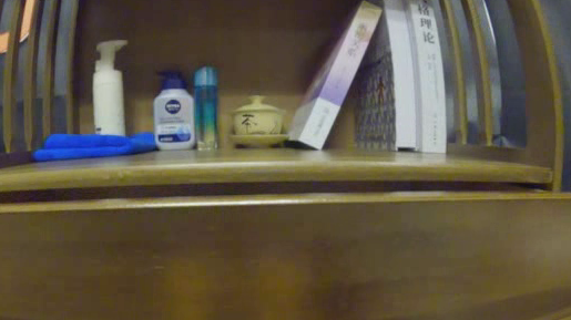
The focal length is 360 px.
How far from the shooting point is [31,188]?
0.655 feet

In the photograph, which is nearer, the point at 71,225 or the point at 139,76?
the point at 71,225

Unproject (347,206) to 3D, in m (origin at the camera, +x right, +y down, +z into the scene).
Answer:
(0.025, 0.021, 0.141)

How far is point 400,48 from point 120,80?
1.284 ft

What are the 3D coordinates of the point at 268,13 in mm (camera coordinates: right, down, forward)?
(-19, -292, 568)

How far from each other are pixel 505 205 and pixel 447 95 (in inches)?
12.17

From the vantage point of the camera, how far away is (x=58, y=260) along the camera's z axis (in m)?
0.123

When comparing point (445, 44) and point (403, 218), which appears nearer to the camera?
point (403, 218)

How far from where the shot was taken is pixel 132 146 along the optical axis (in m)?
0.415

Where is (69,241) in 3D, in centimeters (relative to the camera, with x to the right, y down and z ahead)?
(-8.8, 3.6, 12.3)

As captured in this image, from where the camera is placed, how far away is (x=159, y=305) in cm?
13.0

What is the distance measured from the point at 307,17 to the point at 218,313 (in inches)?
22.71

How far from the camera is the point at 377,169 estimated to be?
0.742ft

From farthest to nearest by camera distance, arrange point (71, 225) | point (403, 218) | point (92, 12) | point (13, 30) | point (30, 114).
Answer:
point (92, 12) → point (30, 114) → point (13, 30) → point (403, 218) → point (71, 225)

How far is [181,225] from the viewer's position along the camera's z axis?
13.1cm

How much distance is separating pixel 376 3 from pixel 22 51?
49.2 centimetres

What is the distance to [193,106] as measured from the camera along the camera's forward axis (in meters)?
0.527

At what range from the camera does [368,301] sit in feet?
0.469

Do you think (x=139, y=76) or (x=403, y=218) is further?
(x=139, y=76)

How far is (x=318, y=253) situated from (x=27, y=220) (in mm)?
125

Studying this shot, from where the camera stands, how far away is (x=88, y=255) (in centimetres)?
12.5

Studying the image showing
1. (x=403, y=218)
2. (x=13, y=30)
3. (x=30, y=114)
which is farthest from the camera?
(x=30, y=114)

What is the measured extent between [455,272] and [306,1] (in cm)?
57.5
